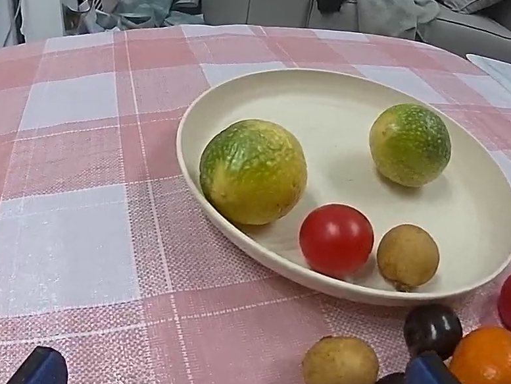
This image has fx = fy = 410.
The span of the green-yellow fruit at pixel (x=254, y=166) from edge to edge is 45 millimetres.
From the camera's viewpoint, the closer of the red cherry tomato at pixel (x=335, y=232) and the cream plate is the red cherry tomato.
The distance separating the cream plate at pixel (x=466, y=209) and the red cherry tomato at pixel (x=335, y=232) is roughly 117 millimetres.
